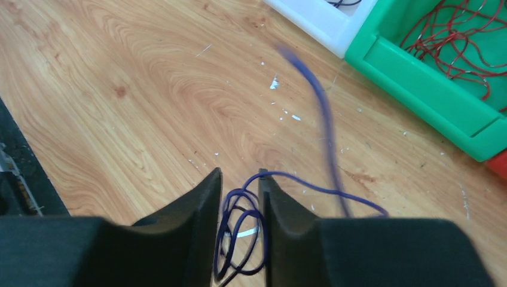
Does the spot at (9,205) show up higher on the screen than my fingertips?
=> no
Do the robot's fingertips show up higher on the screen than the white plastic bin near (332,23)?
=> no
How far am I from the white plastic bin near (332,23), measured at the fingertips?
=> about 5.9 inches
